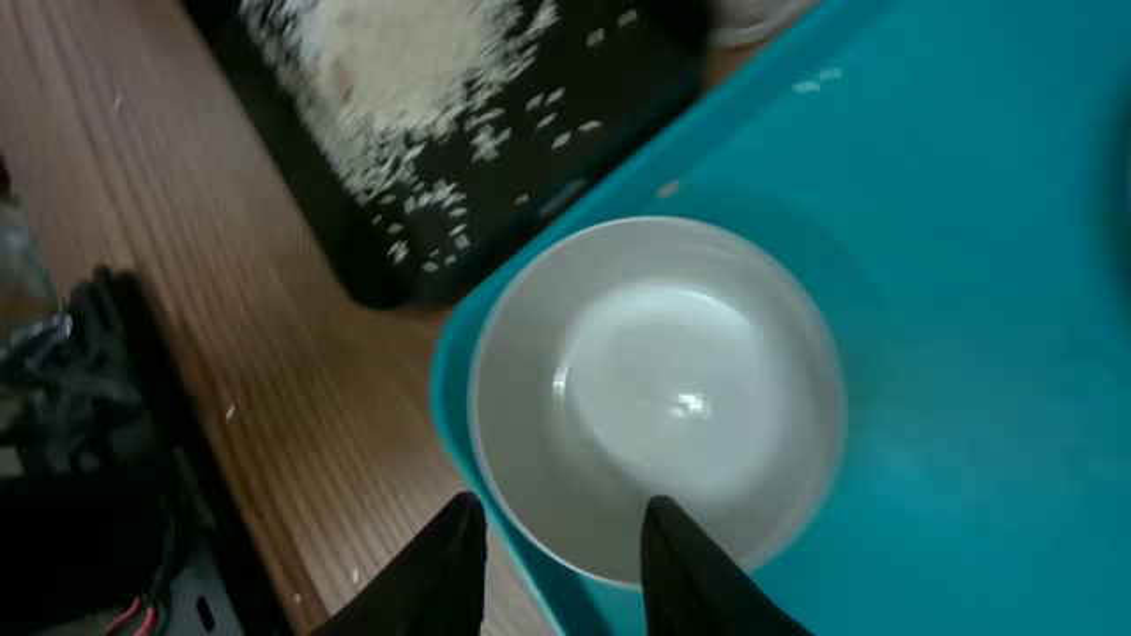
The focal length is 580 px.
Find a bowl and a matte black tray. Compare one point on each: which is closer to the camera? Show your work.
Bowl: pixel (658, 389), depth ~ 22.8 cm
Matte black tray: pixel (626, 78), depth ~ 25.8 cm
Compare the depths: 22.8 < 25.8
Closer: bowl
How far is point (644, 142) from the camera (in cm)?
24.6
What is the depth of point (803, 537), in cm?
20.8
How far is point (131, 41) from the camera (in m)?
0.38
